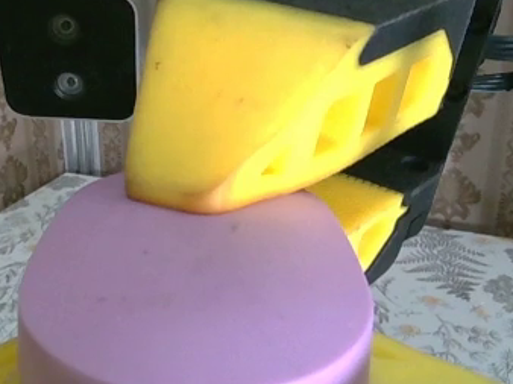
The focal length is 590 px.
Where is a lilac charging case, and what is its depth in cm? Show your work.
Location: (193, 348)
Edges: (18, 342), (371, 342)
Size in the image = 371 - 18 = 353 px
Physical size ~ 3.6 cm
Distance = focal length * physical size / size in the image = 590 * 3.6 / 353 = 6.0 cm
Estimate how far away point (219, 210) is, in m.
0.080
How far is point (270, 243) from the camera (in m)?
0.073
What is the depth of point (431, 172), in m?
0.135
